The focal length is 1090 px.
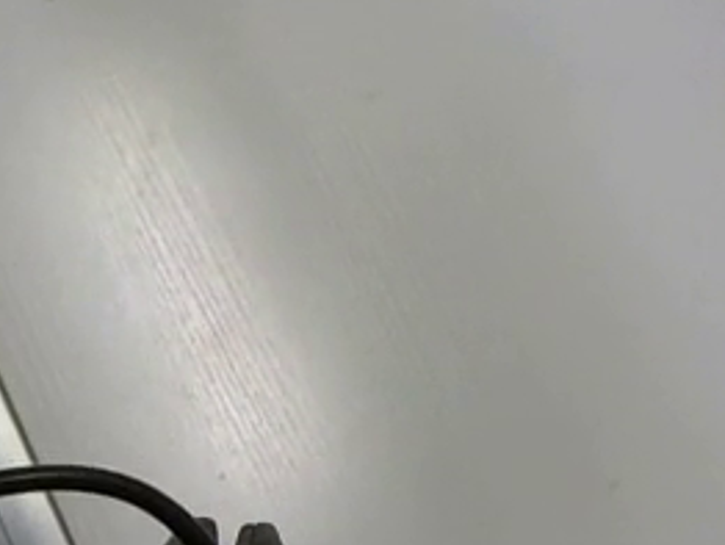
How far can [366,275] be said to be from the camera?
43.7 cm

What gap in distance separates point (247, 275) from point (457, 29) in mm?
141

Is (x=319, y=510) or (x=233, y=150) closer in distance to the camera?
(x=319, y=510)

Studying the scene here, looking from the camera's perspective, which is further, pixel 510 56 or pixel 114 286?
pixel 510 56

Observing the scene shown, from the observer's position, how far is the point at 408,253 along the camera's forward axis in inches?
17.39

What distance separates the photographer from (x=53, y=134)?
0.442m

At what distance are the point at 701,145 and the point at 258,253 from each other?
190 millimetres

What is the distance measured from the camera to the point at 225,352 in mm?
420

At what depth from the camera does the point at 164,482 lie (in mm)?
401

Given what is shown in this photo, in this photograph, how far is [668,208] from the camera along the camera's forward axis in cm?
46.1

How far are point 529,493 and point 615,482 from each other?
0.034m

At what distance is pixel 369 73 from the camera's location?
0.466 metres

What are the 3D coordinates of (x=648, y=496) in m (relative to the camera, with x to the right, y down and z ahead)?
(0.110, 0.087, 0.421)

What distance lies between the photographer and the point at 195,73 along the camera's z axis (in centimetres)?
45.7

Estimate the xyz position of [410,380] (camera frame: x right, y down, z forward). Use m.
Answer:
(0.018, 0.043, 0.425)

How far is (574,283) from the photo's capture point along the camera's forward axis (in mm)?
446

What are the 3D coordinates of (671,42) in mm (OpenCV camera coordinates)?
(130, -96, 486)

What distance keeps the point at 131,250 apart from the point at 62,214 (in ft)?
0.104

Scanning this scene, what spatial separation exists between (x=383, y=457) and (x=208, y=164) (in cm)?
13.8

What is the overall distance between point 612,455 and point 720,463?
0.043 m
